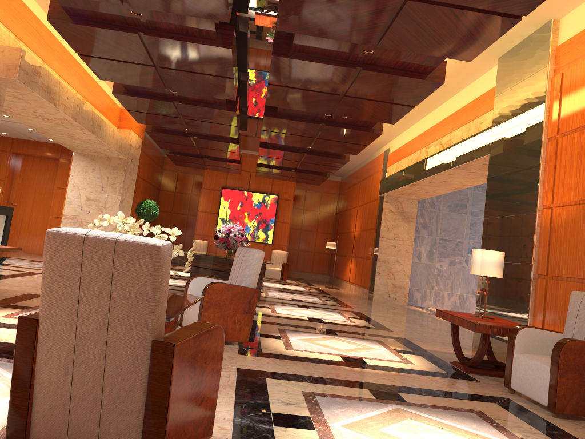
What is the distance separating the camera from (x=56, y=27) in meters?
6.08

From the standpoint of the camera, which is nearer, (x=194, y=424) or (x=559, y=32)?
(x=194, y=424)

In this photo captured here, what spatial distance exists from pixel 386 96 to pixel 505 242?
2.50m

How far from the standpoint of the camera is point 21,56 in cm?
664

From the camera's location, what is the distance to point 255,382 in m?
3.71

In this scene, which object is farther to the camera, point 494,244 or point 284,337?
point 494,244

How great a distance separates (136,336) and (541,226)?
5.21 m

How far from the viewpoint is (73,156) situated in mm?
12575

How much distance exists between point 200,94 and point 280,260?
9.60 meters

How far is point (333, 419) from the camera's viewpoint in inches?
122

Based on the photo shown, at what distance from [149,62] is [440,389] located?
5411 mm

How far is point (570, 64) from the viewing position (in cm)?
578

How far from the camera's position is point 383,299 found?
12951 millimetres

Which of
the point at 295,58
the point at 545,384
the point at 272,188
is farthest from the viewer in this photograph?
the point at 272,188

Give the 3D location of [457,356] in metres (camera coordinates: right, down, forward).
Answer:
(1.79, 1.70, 5.49)

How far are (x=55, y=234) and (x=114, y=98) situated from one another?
1090cm

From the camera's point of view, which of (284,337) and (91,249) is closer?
(91,249)

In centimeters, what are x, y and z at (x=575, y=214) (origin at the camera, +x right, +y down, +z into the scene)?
(295, 15, 529)

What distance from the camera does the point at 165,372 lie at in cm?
197

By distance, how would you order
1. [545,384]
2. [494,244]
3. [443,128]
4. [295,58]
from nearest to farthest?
[545,384], [295,58], [494,244], [443,128]

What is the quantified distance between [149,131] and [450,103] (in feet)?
21.7

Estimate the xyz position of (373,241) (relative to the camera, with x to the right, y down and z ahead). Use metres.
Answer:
(2.18, 1.13, 13.58)

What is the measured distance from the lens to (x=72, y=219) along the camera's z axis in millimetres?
12440
